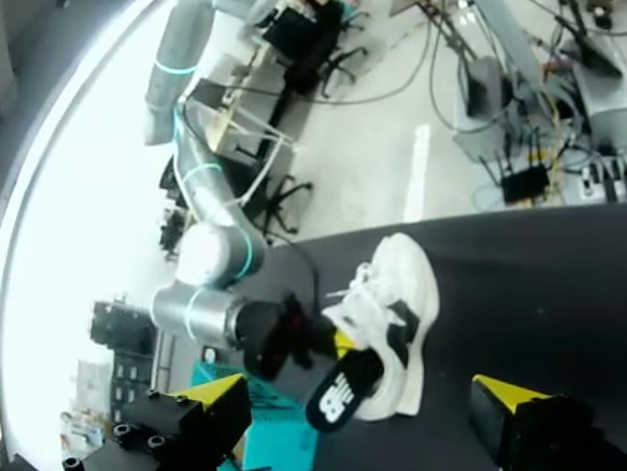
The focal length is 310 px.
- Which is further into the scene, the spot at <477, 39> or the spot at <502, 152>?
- the spot at <477, 39>
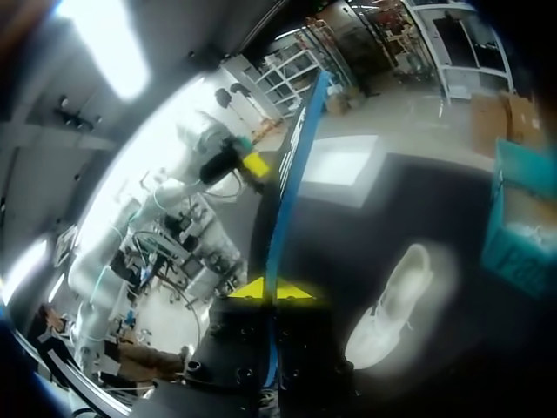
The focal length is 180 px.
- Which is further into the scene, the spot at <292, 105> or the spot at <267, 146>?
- the spot at <267, 146>
